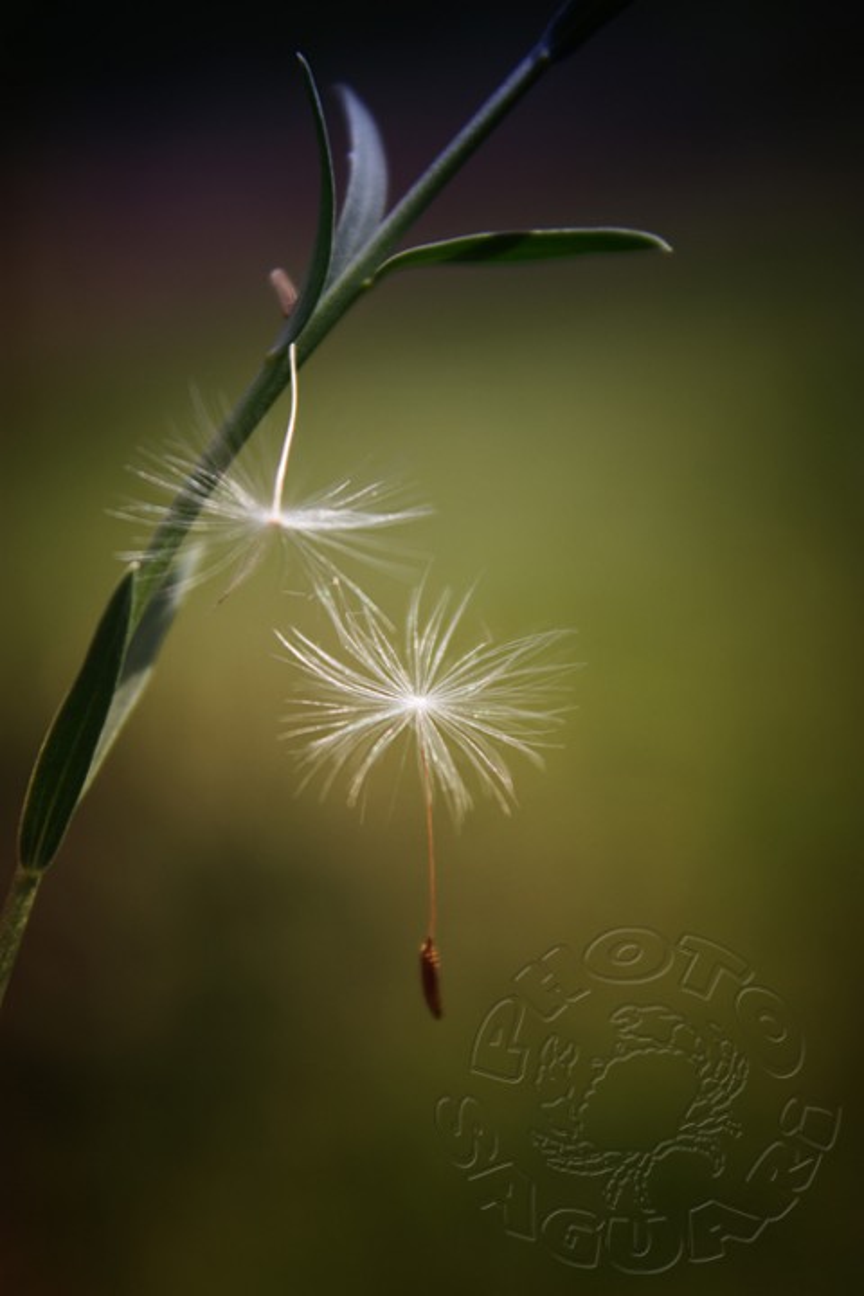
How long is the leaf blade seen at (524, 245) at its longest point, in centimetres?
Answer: 1.1cm end to end.
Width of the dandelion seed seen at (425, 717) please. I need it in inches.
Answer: 0.5in
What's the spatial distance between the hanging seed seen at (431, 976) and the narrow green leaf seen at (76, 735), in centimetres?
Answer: Straight line: 1.7cm.
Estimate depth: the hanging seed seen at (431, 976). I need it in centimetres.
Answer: I'd estimate 6.4cm.
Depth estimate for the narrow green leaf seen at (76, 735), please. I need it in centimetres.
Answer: Approximately 5.9cm.
